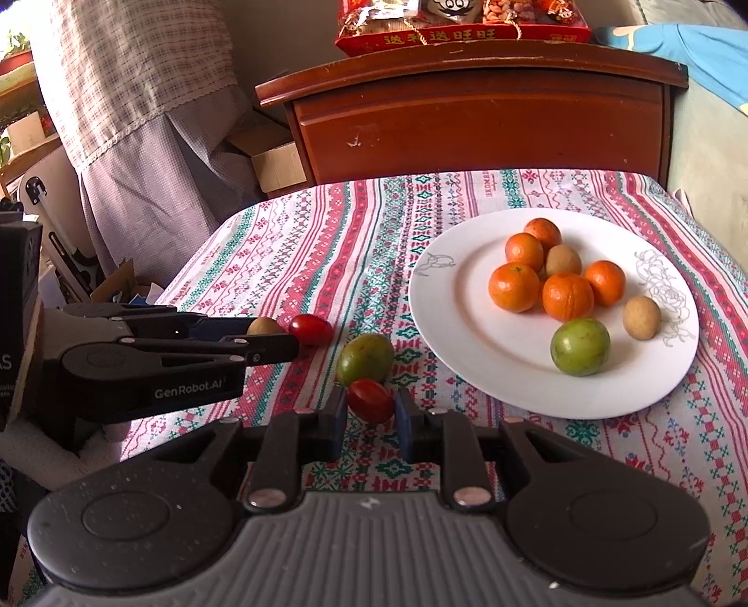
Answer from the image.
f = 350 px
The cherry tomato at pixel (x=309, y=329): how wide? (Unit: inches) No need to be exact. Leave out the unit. 1
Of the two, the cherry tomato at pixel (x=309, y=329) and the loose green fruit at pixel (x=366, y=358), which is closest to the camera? loose green fruit
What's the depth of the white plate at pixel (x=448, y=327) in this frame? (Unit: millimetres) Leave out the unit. 200
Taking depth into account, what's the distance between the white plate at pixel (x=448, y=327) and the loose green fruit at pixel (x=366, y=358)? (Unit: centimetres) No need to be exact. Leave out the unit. 5
